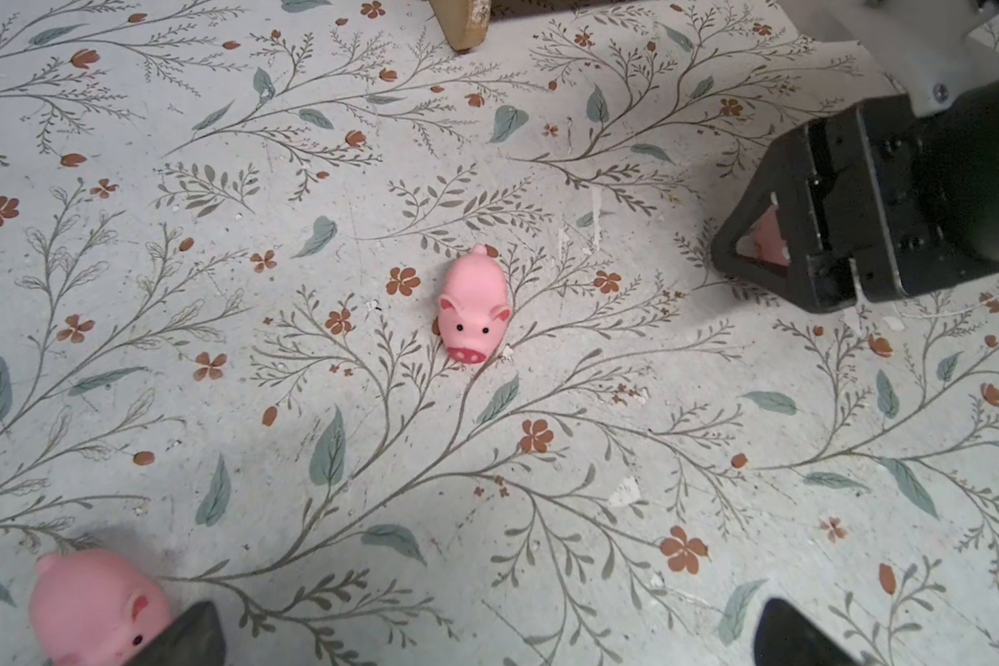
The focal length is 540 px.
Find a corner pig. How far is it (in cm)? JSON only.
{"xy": [474, 299], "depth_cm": 23.7}
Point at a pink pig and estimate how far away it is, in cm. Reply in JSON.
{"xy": [97, 609], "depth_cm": 17.1}
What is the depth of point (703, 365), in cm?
26.2
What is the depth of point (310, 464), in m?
0.223
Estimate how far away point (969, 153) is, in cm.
17.4
